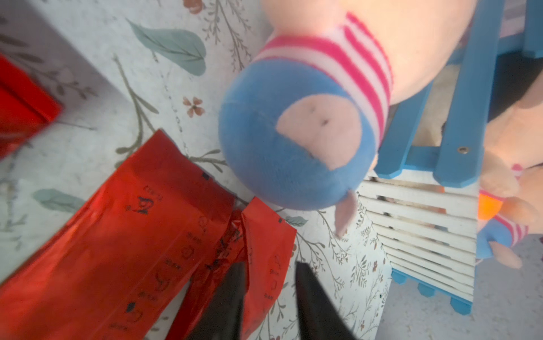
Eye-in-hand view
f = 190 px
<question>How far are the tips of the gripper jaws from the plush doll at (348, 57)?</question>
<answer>9.7cm</answer>
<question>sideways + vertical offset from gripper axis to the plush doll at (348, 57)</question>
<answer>3.0cm right / 9.0cm up</answer>
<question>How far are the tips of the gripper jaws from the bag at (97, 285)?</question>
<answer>7.0cm</answer>
